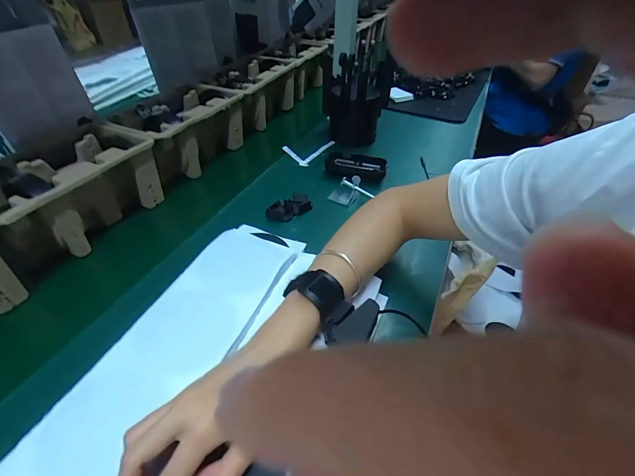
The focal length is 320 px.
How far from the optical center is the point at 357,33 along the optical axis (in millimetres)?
1129

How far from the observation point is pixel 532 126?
1.213 m

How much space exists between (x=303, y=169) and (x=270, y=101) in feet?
0.851

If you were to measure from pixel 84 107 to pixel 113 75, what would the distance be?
54.5 centimetres

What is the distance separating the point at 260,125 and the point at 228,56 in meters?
0.318

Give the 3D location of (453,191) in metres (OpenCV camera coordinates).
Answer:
(0.130, -0.045, 0.309)

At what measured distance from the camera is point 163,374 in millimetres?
302

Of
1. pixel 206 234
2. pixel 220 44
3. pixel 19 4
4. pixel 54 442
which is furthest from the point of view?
pixel 220 44

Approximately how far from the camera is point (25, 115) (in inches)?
20.29

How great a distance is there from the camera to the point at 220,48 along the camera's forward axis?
89.0 centimetres

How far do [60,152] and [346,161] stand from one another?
462 mm

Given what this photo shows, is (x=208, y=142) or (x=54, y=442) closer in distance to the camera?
(x=54, y=442)

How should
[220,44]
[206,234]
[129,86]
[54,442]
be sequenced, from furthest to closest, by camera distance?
[129,86], [220,44], [206,234], [54,442]

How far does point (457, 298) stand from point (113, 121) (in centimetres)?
75.5

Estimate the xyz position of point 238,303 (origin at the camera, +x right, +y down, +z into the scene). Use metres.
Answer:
(-0.087, 0.072, 0.357)

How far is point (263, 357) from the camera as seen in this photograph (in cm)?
26.7

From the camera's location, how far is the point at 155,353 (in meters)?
0.315

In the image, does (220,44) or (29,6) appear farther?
(220,44)

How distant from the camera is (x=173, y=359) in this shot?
12.33 inches

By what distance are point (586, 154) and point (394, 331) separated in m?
0.236

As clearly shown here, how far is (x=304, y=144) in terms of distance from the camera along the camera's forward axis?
2.565 feet

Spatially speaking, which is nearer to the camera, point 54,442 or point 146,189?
point 54,442

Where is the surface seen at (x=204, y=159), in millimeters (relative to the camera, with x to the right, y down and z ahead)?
(-223, -156, 636)
